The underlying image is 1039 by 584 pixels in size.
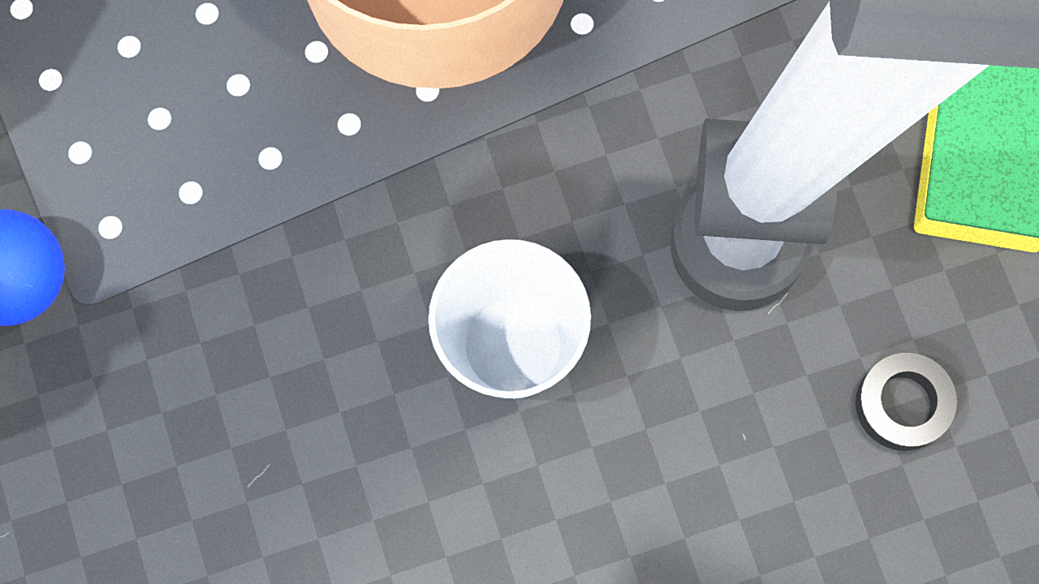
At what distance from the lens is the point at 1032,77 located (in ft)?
3.031

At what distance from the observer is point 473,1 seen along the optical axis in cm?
97.3

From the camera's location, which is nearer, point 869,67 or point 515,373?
point 869,67

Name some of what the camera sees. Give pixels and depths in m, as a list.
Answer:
- cup [509, 319]: 0.927 m

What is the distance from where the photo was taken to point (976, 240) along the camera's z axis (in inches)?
36.61

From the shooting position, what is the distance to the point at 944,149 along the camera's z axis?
914mm

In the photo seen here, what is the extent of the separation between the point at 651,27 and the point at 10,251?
0.399 metres

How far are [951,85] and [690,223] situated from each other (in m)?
0.474

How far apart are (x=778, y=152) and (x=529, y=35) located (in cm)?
35.3

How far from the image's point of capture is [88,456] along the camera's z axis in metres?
0.918

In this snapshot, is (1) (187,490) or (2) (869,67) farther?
(1) (187,490)

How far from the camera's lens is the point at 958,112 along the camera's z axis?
0.920 metres

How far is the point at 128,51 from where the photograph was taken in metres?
0.974

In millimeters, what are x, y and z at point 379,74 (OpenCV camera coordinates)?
(-85, -132, 960)

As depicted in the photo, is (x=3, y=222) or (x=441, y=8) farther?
(x=441, y=8)

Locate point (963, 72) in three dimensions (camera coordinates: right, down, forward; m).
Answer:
(0.116, -0.057, 0.415)

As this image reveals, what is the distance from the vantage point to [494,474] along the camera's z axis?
910 mm

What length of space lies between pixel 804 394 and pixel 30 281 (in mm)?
443
